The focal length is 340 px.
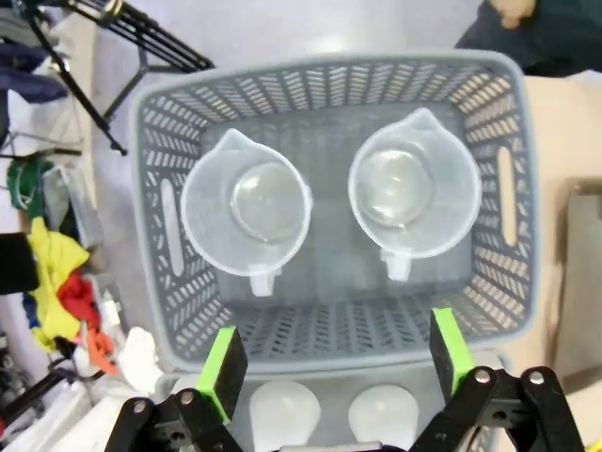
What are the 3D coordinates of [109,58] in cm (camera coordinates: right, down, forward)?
(-86.7, -77.3, 122.0)

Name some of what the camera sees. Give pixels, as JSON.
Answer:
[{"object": "beakers", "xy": [246, 213]}]

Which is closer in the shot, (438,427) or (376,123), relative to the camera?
(438,427)

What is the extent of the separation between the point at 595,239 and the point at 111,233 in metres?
1.57

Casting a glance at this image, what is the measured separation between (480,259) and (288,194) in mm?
211

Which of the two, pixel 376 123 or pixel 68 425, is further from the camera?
pixel 68 425

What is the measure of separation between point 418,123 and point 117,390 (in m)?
1.75

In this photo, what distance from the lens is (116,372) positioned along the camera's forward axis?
126.6 centimetres

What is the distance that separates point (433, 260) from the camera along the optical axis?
0.34 metres

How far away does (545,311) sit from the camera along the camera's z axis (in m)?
0.35

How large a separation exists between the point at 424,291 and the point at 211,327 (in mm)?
226

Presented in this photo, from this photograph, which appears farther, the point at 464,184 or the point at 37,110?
the point at 37,110

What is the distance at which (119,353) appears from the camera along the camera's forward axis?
4.192 ft

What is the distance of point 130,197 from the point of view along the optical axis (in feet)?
4.27

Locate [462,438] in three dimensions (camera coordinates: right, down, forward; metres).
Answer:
(0.040, 0.051, 0.068)

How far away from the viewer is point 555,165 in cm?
32.4

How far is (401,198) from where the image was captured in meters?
0.34

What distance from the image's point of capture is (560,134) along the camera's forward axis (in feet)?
1.04
